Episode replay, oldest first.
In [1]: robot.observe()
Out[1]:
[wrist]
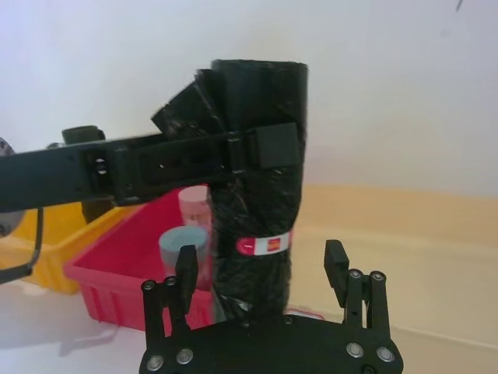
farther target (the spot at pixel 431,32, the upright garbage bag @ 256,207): spot at pixel 431,32
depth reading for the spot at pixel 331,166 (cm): 49.3
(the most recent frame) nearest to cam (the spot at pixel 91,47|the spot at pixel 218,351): spot at pixel 218,351
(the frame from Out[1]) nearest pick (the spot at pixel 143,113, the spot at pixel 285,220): spot at pixel 285,220
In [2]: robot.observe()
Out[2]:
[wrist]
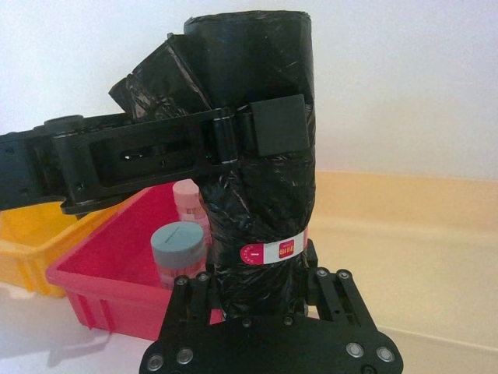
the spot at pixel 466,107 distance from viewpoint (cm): 37.2
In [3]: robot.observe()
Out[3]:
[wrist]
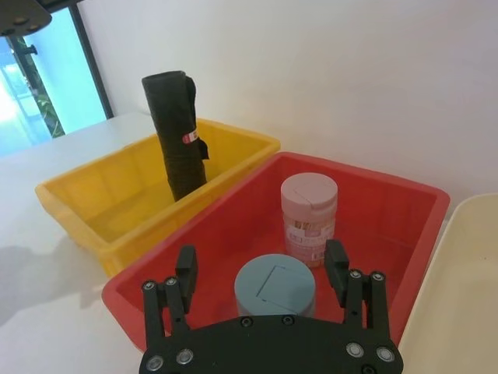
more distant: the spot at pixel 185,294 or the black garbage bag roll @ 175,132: black garbage bag roll @ 175,132
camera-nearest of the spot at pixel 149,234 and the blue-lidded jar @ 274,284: blue-lidded jar @ 274,284
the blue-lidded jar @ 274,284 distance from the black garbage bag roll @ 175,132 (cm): 22.3
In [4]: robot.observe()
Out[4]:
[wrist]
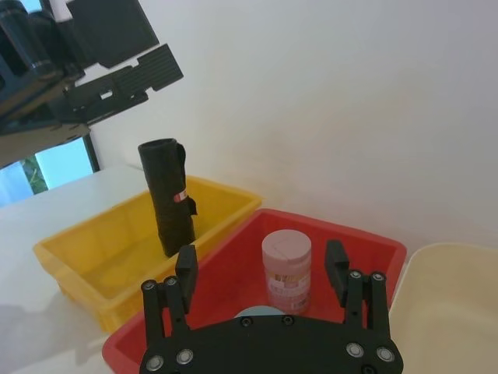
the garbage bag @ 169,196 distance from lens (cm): 38.5
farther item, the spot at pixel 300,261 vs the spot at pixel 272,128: spot at pixel 272,128
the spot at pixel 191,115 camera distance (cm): 54.9
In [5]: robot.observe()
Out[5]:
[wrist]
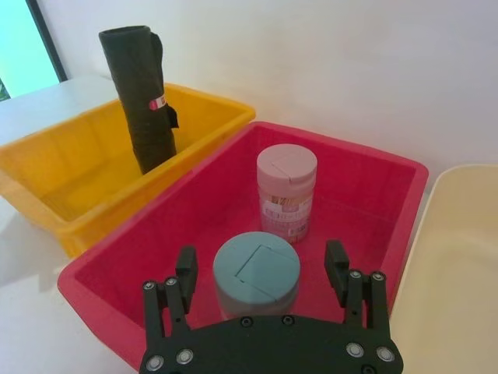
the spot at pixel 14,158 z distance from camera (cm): 31.2
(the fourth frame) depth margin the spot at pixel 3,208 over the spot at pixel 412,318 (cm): 29.2
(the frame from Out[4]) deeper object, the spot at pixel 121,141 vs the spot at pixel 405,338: spot at pixel 121,141
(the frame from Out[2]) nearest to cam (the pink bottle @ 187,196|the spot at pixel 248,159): spot at pixel 248,159
